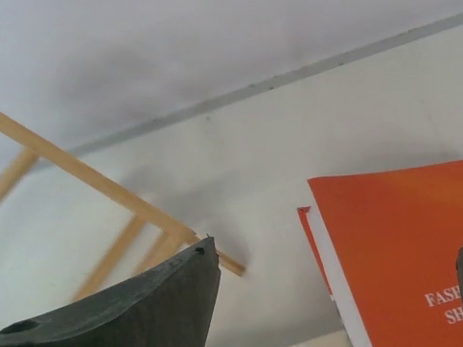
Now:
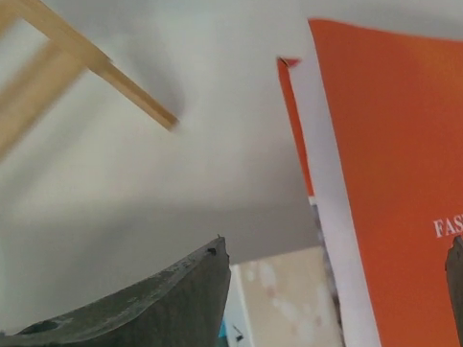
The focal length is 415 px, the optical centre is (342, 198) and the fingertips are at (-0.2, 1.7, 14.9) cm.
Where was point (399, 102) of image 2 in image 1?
[382, 217]
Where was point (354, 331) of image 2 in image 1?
out of view
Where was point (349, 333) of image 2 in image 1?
out of view
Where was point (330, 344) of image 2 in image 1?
out of view
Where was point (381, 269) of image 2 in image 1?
[383, 334]
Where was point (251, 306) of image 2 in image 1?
out of view
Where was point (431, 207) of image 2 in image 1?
[421, 285]
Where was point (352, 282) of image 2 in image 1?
out of view
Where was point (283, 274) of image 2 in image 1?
out of view
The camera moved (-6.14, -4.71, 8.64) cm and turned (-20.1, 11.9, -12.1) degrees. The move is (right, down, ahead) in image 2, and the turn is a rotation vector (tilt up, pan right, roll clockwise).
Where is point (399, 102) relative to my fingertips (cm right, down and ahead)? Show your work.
Same point in image 1: (382, 217)
Lens distortion: small
Corrected for the turn = (382, 217) rotated by (20.1, -11.9, 12.1) degrees = (306, 67)
Disparity in x = 306 - 399 = -93 px
Pixels from centre = 306 - 342 = -36 px
Depth = (focal length * move right - pixels from centre * move ahead) / disparity = (415 * (-6.14) - (-36) * 8.64) / (-93) = (-2548.1 - (-311.04)) / (-93) = -2237.06 / (-93) = 24.1 cm
Right of the camera = (x - centre x) * depth / focal length = (399 - 342) * 24.1 / 415 = 3.3 cm
Down from the camera = (y - centre y) * depth / focal length = (102 - 198) * 24.1 / 415 = -5.6 cm
From the fingertips = (right, down, depth) - fingertips = (3.3, -5.6, 24.1) - (-0.2, 1.7, 14.9) = (3.5, -7.3, 9.2) cm
Is that point where the fingertips would close? no
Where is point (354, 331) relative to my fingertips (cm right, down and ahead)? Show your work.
Same point in image 1: out of view, so can't triangulate
Depth: about 21.1 cm
Right of the camera = (x - centre x) * depth / focal length = (354 - 342) * 21.1 / 415 = 0.6 cm
Down from the camera = (y - centre y) * depth / focal length = (331 - 198) * 21.1 / 415 = 6.8 cm
From the fingertips = (right, down, depth) - fingertips = (0.6, 6.8, 21.1) - (-0.2, 1.7, 14.9) = (0.8, 5.1, 6.2) cm
Is that point where the fingertips would close? no
